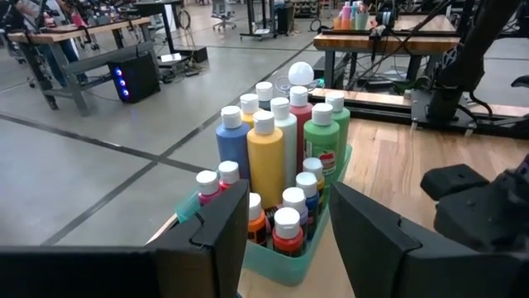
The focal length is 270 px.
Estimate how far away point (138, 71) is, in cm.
321.2
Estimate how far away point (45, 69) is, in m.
3.139
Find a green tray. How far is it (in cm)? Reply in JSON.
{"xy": [282, 268], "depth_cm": 30.1}
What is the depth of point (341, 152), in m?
0.409
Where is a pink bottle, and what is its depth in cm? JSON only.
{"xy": [207, 177], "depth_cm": 34.7}
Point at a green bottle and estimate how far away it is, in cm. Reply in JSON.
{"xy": [322, 128], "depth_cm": 36.1}
